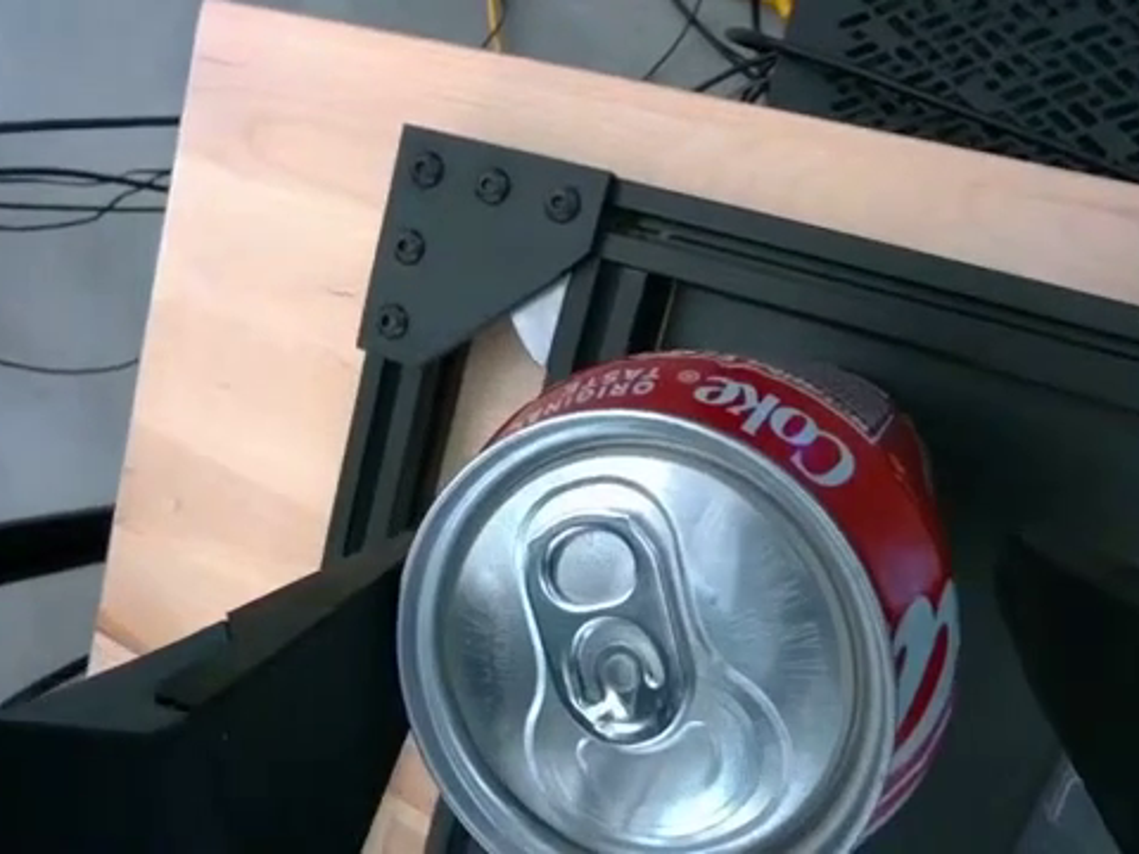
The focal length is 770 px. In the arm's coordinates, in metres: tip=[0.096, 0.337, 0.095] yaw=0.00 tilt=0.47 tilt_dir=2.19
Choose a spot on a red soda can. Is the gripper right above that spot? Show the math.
Red soda can: at (672, 641)
Where the gripper would land: (727, 567)
Offset right in the image ≈ 0.001 m
Offset up in the image ≈ -0.003 m
Image right, in the arm's axes = (cos(yaw), sin(yaw)) = (cos(0.00), sin(0.00)) = (1.000, 0.000)
Image up, in the arm's axes = (-sin(yaw), cos(yaw)) = (0.000, 1.000)
Move = offset right × image right + offset up × image up = 0.001 × (1.000, 0.000) + (-0.003) × (0.000, 1.000) = (0.001, -0.003) m
Target = tip + move = (0.096, 0.337) + (0.001, -0.003) = (0.097, 0.334) m
Distance to move = √(0.001² + (-0.003)²) = 0.003 m
Lined up (within 0.02 m)? 0.003 < 0.02, so yes
